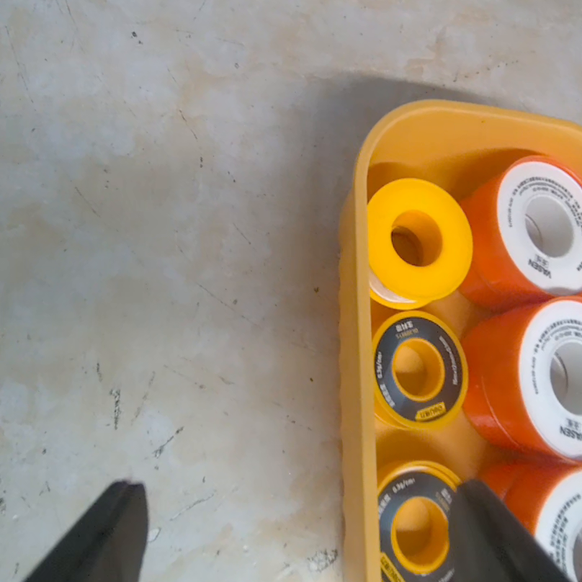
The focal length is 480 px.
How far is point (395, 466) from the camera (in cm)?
23.1
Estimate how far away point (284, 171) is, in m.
0.284
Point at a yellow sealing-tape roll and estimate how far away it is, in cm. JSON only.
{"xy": [417, 223], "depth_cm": 25.0}
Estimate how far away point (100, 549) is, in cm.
6.7
